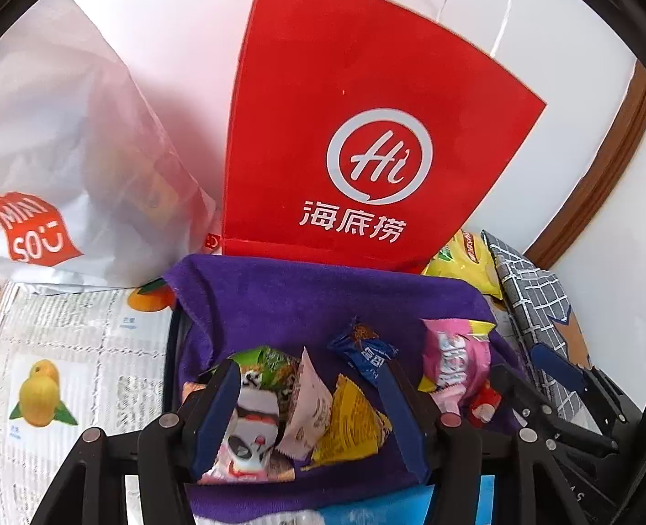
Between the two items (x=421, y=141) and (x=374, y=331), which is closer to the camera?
(x=421, y=141)

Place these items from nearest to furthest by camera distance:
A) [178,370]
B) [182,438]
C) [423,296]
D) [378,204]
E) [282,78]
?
1. [182,438]
2. [282,78]
3. [178,370]
4. [378,204]
5. [423,296]

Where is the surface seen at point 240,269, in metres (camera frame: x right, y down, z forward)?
(-0.075, 0.006, 0.249)

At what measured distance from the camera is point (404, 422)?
3.13 inches

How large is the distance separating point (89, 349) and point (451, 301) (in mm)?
397

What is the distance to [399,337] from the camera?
0.283 metres

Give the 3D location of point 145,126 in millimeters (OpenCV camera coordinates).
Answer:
(-134, -110, 168)

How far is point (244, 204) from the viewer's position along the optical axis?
0.219m

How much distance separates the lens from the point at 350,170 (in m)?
0.207

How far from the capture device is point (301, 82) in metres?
0.151

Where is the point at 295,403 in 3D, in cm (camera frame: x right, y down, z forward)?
(-1.7, 9.1, 16.5)

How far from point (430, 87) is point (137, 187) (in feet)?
0.711

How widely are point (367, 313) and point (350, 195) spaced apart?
5.05 inches

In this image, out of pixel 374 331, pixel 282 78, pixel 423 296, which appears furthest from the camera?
pixel 423 296

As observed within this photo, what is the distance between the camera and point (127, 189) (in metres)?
0.157

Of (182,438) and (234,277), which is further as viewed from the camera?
(234,277)

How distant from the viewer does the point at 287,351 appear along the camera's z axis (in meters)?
0.238

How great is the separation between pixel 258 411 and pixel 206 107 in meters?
0.280

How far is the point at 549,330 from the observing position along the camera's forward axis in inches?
14.80

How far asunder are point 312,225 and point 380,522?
0.771 feet

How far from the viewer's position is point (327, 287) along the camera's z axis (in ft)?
0.926

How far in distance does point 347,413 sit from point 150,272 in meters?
0.206

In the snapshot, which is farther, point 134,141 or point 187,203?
point 187,203
